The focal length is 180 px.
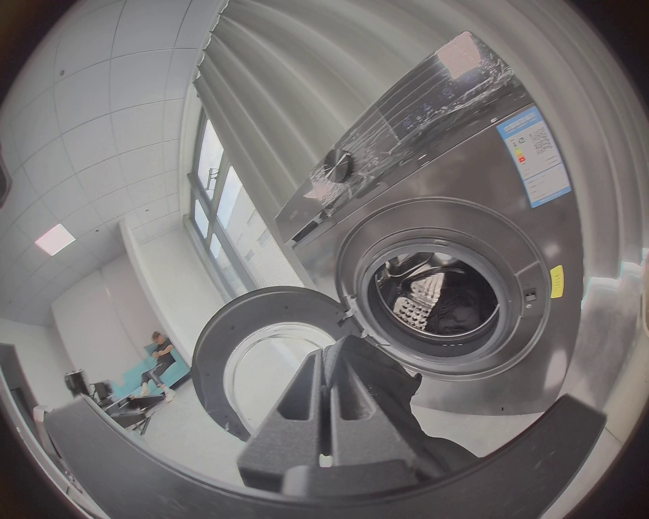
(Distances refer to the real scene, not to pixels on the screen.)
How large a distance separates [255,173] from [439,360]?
128.9 centimetres

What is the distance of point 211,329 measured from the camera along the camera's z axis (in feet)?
1.065

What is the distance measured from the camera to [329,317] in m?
0.419

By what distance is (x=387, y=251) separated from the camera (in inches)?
12.51

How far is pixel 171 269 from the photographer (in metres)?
2.895

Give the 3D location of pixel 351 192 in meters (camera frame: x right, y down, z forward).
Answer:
(0.046, -0.117, 0.293)

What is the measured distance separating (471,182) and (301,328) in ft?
1.364

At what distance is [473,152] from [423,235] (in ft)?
0.468

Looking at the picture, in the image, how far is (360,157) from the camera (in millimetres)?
252

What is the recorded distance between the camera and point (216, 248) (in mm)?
3078

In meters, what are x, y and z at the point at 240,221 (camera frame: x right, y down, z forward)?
(-1.068, -0.479, 2.058)

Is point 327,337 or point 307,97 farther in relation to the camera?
point 307,97

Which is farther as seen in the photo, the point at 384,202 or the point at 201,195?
the point at 201,195

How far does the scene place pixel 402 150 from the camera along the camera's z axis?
0.678 feet

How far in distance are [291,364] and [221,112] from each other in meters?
1.644

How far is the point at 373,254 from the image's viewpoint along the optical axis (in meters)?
0.345

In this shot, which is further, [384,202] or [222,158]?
[222,158]
